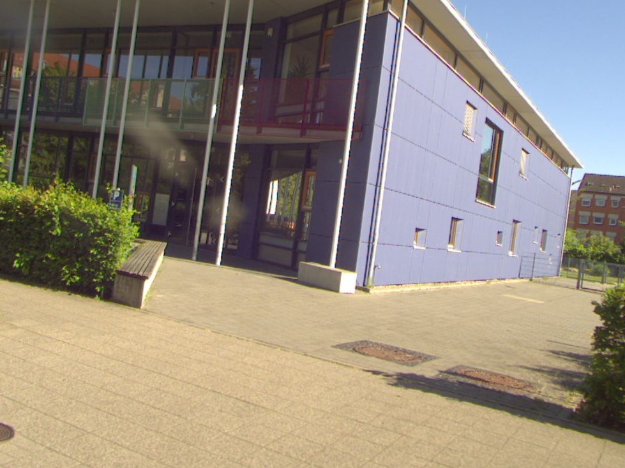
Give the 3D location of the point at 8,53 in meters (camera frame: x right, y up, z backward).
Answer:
(-11.47, 6.58, -23.41)

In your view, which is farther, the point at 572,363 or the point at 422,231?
the point at 422,231

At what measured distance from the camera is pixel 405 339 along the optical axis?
341 inches

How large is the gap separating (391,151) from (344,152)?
1.14 m

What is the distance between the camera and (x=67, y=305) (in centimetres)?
766

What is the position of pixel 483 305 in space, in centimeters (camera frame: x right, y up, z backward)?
(404, -163, -1499)

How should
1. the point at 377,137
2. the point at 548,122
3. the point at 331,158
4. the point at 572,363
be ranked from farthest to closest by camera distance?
the point at 548,122 → the point at 331,158 → the point at 377,137 → the point at 572,363

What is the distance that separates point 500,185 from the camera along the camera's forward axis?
960 inches

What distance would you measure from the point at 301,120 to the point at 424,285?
19.8 feet

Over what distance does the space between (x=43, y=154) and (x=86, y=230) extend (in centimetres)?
1583

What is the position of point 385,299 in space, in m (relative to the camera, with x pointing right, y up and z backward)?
(1.51, -1.31, -13.17)

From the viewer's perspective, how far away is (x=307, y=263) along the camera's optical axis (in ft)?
51.1

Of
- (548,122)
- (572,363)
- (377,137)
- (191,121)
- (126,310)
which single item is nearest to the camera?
(126,310)

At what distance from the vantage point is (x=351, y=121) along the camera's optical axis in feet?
44.8

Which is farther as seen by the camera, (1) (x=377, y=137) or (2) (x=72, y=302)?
(1) (x=377, y=137)

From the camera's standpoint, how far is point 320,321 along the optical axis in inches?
361

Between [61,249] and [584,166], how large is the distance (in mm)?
37375

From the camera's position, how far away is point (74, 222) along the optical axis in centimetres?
861

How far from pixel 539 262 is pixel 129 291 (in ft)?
95.8

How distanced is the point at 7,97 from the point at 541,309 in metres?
17.6

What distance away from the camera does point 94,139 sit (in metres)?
21.4

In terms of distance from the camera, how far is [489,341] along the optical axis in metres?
9.57

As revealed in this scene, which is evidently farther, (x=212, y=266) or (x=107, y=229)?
(x=212, y=266)
